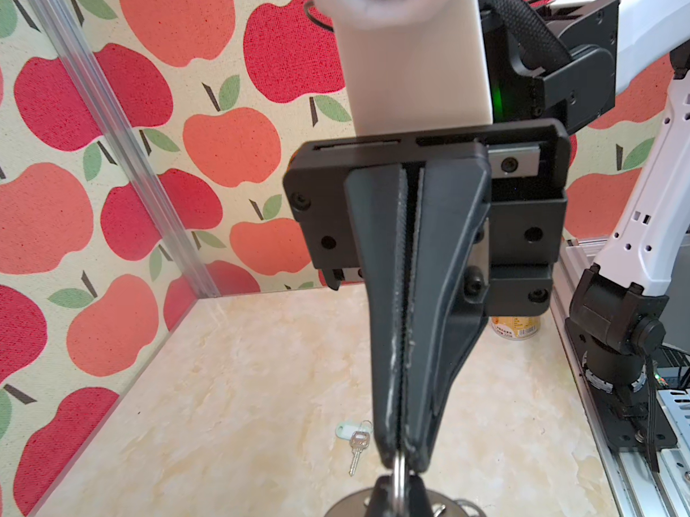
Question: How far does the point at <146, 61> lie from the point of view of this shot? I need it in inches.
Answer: 28.2 inches

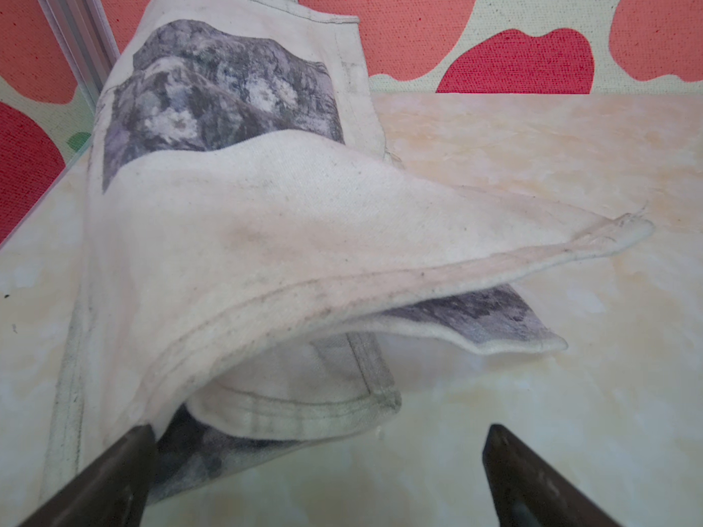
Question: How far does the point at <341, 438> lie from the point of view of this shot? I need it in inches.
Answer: 6.2 inches

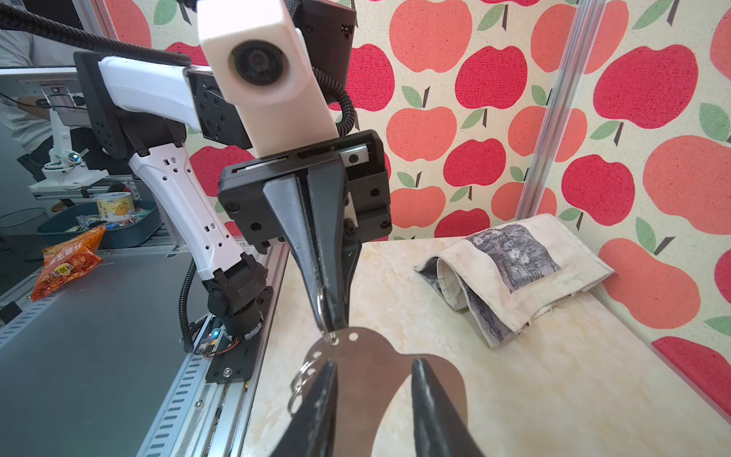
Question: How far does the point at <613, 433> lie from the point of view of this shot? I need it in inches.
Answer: 15.0 inches

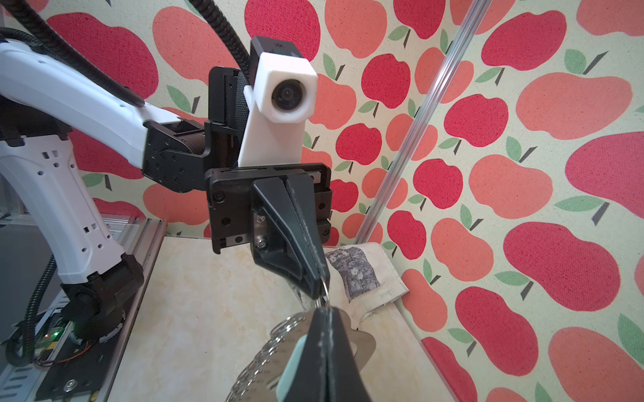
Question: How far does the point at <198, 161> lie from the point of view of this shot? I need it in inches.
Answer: 8.4 inches

